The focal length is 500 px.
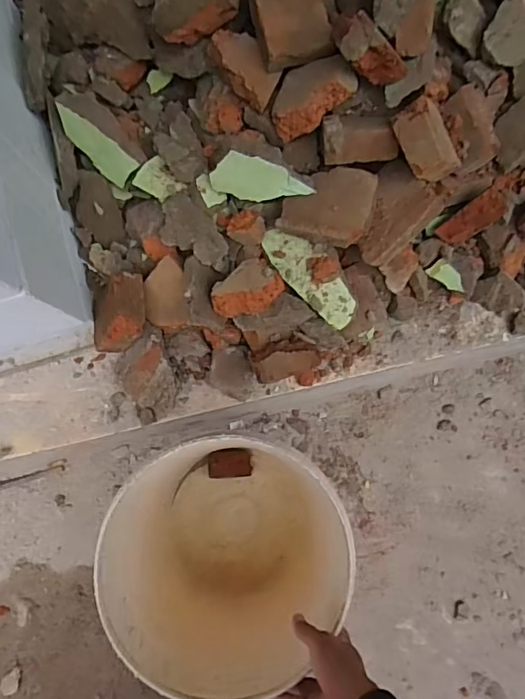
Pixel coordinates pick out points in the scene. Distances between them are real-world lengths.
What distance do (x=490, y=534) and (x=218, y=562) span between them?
534 millimetres

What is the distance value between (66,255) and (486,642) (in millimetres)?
1025

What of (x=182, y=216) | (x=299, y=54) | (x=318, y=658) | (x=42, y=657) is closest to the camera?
(x=318, y=658)

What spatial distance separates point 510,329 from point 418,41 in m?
0.472

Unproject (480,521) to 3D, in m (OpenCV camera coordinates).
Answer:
(0.428, 0.337, 0.979)

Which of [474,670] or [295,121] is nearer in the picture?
[295,121]

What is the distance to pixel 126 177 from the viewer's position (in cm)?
80.8

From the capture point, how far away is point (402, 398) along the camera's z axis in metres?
0.989

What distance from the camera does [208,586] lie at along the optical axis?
880 millimetres

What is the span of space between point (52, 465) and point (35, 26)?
0.722 m

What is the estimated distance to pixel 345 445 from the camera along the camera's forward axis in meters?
0.980

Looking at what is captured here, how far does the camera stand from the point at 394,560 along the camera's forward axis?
0.962 meters

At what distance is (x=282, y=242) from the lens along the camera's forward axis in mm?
768

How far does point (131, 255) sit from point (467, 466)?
75.3 centimetres

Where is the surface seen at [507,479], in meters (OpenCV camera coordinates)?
(0.484, 0.256, 0.984)

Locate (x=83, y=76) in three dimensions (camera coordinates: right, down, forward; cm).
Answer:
(-29.3, -44.7, 81.7)

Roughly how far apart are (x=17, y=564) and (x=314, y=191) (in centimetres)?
85.5

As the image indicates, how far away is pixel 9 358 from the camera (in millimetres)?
841

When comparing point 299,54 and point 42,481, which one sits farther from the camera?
point 42,481

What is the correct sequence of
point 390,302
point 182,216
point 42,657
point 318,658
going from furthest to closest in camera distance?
point 42,657 > point 390,302 > point 182,216 > point 318,658

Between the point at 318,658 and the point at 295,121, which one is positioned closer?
the point at 318,658

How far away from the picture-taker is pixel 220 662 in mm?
624

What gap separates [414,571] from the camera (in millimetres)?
962
